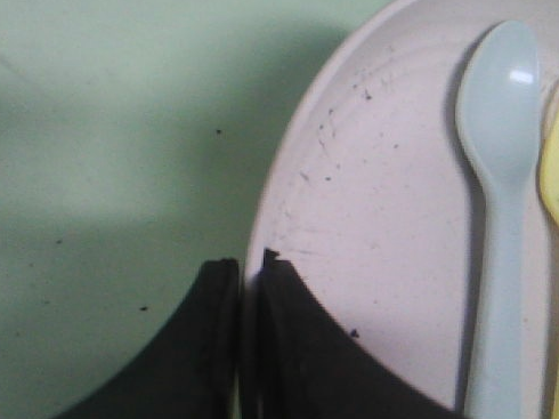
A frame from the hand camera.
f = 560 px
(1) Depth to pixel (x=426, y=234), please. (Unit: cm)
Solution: Pixel (x=426, y=234) sits about 18.0 cm away.
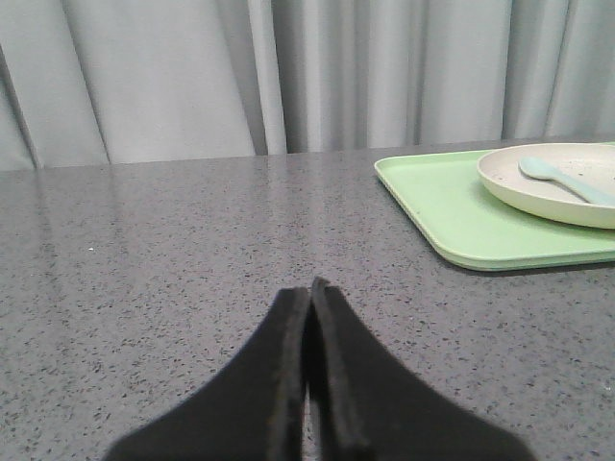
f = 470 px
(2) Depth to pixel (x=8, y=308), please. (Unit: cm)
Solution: Pixel (x=8, y=308) sits about 30.5 cm away.
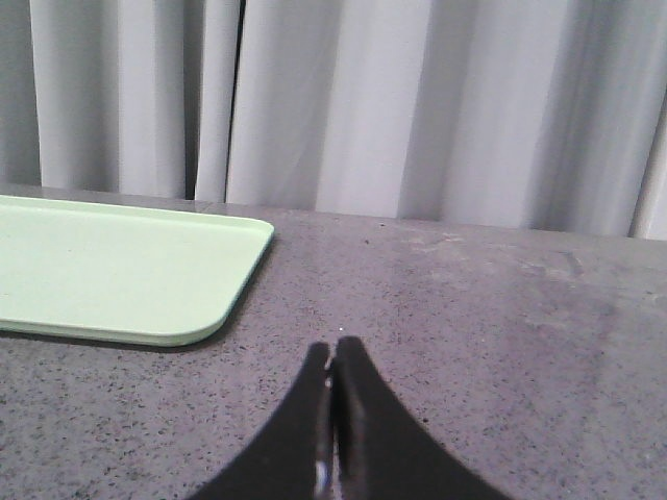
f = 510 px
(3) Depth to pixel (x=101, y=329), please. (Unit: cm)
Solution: Pixel (x=101, y=329) sits about 32.0 cm away.
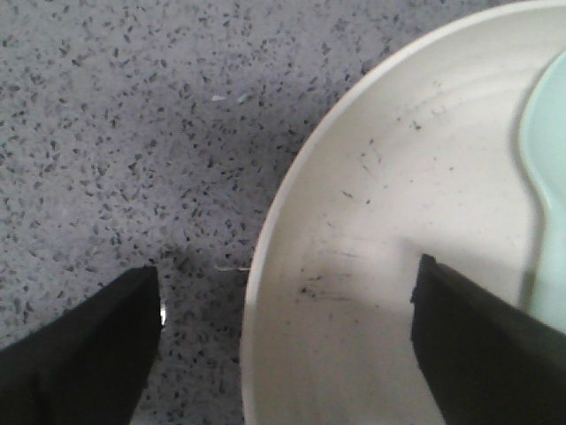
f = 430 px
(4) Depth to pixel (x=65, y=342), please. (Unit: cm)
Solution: Pixel (x=65, y=342) sits about 7.3 cm away.
